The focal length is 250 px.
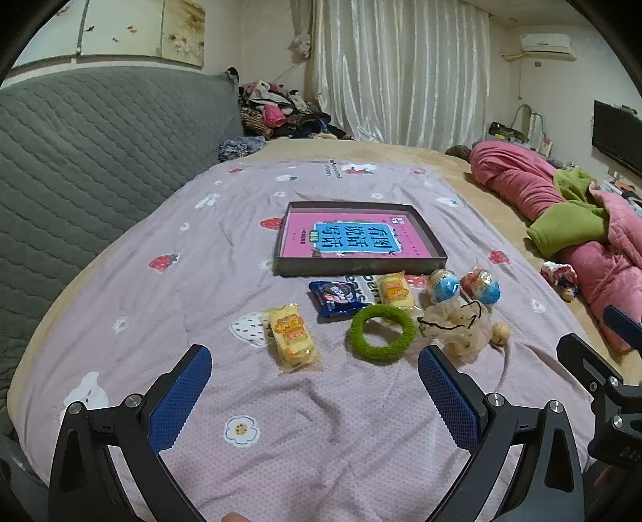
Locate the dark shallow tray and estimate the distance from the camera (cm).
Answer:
(359, 266), 40.9 cm

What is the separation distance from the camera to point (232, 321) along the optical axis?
315 millimetres

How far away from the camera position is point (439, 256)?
43.2cm

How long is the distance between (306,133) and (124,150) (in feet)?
5.017

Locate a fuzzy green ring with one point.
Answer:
[382, 331]

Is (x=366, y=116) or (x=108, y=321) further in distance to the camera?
(x=366, y=116)

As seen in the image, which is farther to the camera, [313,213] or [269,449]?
[313,213]

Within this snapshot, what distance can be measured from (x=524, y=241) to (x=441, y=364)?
2.366 feet

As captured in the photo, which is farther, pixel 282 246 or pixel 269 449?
pixel 282 246

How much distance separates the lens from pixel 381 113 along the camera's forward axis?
7.170ft

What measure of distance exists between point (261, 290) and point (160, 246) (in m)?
0.277

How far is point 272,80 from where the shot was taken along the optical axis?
80.41 inches

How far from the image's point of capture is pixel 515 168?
0.692 metres

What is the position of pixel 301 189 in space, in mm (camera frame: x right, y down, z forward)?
(-44, -245, 685)

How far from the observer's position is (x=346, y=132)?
88.39 inches

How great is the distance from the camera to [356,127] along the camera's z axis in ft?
7.334

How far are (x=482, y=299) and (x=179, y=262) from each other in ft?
1.738

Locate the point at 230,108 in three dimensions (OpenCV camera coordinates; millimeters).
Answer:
(-567, -1095, 1289)

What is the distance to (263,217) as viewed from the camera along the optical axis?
56.6 cm
